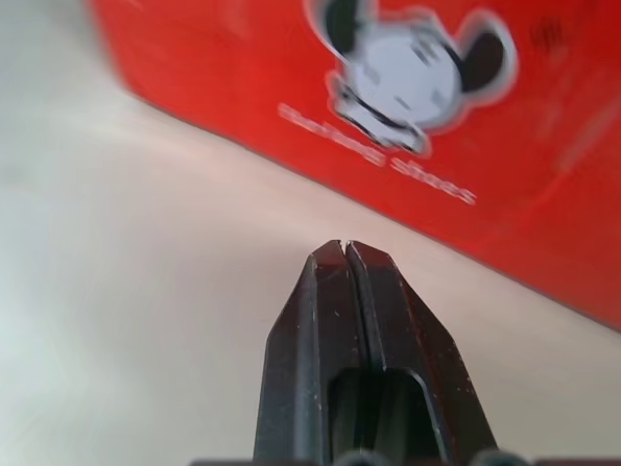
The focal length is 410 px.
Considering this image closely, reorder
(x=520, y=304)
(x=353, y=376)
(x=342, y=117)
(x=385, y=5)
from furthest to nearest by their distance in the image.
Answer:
(x=520, y=304) → (x=342, y=117) → (x=385, y=5) → (x=353, y=376)

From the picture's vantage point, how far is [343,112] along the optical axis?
10.2cm

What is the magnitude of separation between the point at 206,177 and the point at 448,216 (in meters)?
0.079

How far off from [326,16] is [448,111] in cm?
3.3

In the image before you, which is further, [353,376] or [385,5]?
[385,5]

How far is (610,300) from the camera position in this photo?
0.373 feet

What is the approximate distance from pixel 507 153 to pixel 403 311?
0.047 meters

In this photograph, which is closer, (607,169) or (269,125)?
(607,169)

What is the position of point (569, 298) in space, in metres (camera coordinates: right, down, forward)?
(0.076, 0.019, 0.119)

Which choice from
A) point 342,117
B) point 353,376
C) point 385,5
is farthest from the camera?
point 342,117

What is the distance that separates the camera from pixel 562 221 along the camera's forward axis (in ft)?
0.313

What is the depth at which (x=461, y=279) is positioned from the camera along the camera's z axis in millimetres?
133

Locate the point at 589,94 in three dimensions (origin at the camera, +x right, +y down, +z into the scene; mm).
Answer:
(50, -25, 74)

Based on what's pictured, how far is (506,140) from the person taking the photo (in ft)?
0.285

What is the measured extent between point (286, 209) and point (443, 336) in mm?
80

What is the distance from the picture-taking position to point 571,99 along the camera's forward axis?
76 millimetres

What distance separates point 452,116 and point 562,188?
0.029 m

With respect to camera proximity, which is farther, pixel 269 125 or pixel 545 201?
pixel 269 125

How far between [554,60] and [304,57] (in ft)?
0.166

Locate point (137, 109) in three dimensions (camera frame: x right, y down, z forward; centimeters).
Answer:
(-6.3, -4.5, 15.0)

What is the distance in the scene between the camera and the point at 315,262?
81 millimetres

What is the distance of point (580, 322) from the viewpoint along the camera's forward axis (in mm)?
127

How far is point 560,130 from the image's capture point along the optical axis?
0.081 m
